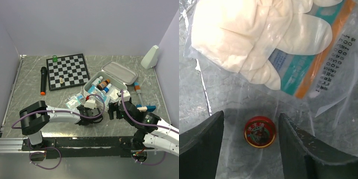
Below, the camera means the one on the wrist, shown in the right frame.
L/R offset to the small red round tin seen at [260, 132] from the tips? A rough figure will do.

8 mm to the right

